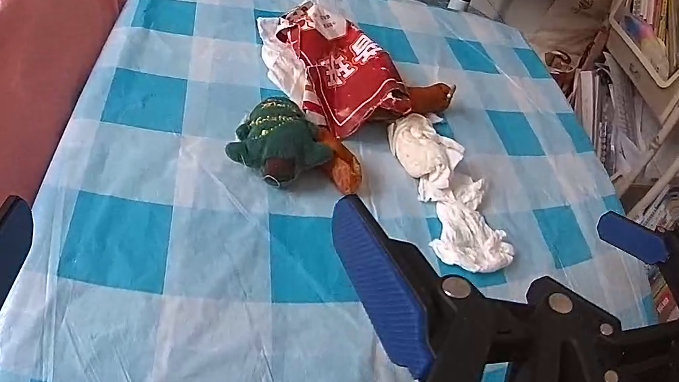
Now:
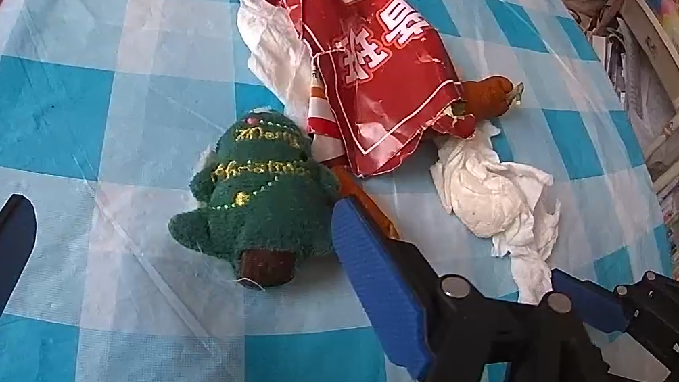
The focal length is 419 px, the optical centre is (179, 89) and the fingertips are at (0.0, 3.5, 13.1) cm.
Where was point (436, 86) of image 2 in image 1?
[382, 82]
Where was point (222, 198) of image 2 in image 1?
[254, 134]
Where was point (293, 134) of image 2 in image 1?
[293, 106]
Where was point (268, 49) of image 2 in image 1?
[280, 67]
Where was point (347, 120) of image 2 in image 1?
[328, 106]
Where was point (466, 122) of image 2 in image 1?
[403, 102]
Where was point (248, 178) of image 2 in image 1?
[268, 123]
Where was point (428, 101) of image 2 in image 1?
[377, 92]
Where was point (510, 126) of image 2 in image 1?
[454, 118]
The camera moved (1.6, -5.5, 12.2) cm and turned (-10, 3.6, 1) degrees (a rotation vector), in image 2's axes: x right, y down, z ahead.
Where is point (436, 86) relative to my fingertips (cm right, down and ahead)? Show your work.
Same point in image 1: (382, 82)
Lens distortion: too large to triangulate
Depth by eye: about 16.1 cm
Right of the camera: about 11.4 cm
Down from the camera: about -0.2 cm
From the fingertips = (right, down, depth) - fingertips = (11.4, -0.2, 16.1) - (0.0, 3.5, 13.1) = (11.4, -3.7, 3.0) cm
Between the fingers? no
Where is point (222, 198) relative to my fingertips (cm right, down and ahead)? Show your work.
Same point in image 1: (254, 134)
Lens distortion: small
Corrected for the turn = (254, 134) rotated by (10, -3.6, -1) degrees = (227, 59)
Parallax in y = 59 - 198 = -139 px
Pixels from centre = 59 - 89 = -30 px
Depth = (focal length * move down - pixels from centre * move ahead) / parallax = (419 * (-5.5) - (-30) * 12.2) / (-139) = (-2304.5 - (-366)) / (-139) = -1938.5 / (-139) = 13.9 cm
Right of the camera = (x - centre x) * depth / focal length = (222 - 179) * 13.9 / 419 = 1.4 cm
Down from the camera = (y - centre y) * depth / focal length = (198 - 89) * 13.9 / 419 = 3.6 cm
From the fingertips = (right, down, depth) - fingertips = (1.4, 3.6, 13.9) - (0.0, 3.5, 13.1) = (1.4, 0.1, 0.8) cm
Between the fingers? maybe
